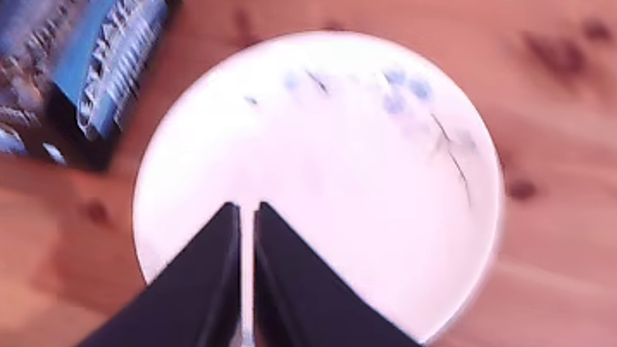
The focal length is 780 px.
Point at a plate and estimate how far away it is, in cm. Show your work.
Pixel: (338, 128)
Edge pixels: (133, 232), (496, 162)
Apparent size = sqrt((496 - 133)**2 + (232 - 162)**2) = 370 px
Real size ~ 19.3 cm
Distance from the camera = focal length * real size / apparent size = 780 * 19.3 / 370 = 40.7 cm
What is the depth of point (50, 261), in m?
0.467
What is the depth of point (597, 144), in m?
0.415
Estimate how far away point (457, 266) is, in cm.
37.6
